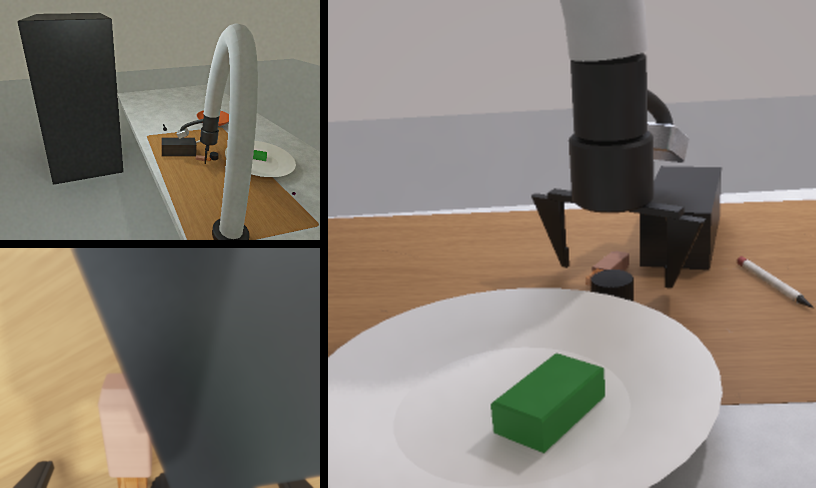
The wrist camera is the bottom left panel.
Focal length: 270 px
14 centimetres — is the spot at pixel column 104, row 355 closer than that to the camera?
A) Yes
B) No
A
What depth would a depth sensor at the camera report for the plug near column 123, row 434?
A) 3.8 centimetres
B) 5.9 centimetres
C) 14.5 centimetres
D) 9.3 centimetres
D
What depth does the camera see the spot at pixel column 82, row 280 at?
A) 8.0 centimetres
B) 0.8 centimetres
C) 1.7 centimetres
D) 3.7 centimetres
A
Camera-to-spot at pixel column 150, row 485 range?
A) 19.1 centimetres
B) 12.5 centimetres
B
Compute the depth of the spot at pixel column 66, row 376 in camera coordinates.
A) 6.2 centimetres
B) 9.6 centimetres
B
